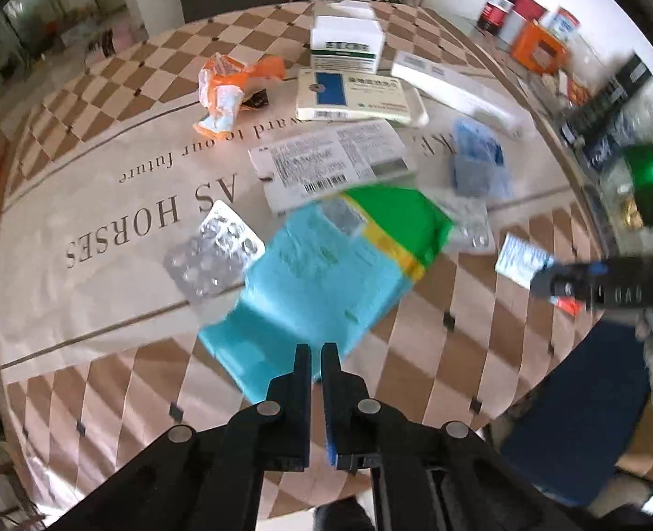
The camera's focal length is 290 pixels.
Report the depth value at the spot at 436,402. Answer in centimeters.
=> About 18.6 cm.
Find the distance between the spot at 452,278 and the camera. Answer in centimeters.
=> About 21.3 cm.
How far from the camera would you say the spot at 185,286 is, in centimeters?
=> About 19.4 cm.
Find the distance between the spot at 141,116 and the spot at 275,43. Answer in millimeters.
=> About 193 mm.
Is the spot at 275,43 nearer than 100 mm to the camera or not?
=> No.
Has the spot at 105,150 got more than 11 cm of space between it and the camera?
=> Yes.
